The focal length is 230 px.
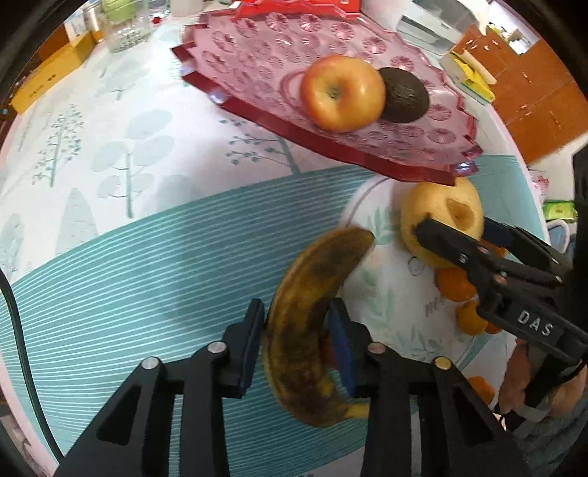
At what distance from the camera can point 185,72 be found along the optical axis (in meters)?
0.084

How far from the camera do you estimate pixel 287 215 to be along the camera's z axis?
0.506ft

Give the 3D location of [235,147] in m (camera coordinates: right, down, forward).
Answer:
(-0.043, -0.077, 0.157)

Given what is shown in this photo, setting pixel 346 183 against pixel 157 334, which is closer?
pixel 157 334

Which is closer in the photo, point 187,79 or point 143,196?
point 187,79

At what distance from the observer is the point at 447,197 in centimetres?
12.4

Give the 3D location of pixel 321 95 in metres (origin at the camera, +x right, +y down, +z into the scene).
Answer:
(0.020, -0.108, 0.131)

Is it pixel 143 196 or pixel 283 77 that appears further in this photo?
pixel 283 77

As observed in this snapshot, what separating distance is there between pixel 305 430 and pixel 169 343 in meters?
0.114

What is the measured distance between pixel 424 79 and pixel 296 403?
1.069 feet

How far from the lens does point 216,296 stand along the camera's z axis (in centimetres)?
13.4

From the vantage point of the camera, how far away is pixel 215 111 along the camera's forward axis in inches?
6.31

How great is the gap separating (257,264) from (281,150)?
89mm

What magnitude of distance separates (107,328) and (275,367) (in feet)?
0.397

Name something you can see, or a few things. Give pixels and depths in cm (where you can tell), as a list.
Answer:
- red-yellow apple (341,93): 12.6 cm
- yellow pear (441,217): 12.3 cm
- dark avocado (404,95): 14.1 cm
- white floral plate (386,293): 15.8 cm
- brown-spotted banana (312,323): 11.4 cm
- black cable (18,330)

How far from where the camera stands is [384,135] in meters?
0.174

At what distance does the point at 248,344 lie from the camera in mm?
83

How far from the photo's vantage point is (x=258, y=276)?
5.59 inches
